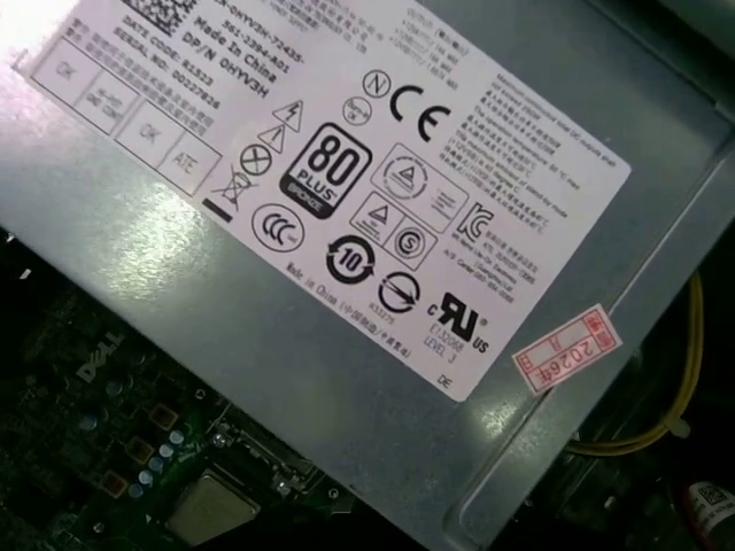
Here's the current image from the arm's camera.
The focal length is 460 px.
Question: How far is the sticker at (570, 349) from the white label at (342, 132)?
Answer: ~1.8 inches

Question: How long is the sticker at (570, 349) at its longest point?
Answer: ~0.6 inches

